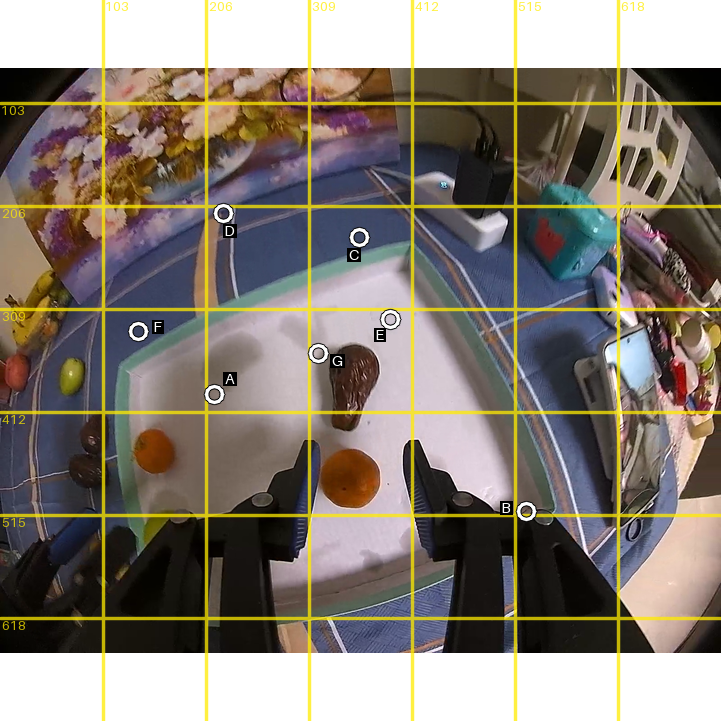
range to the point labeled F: 9 inches
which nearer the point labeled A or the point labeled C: The point labeled A
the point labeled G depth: 8 inches
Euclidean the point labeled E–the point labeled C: 4 inches
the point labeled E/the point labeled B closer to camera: The point labeled B
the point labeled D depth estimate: 12 inches
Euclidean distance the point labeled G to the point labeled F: 9 inches
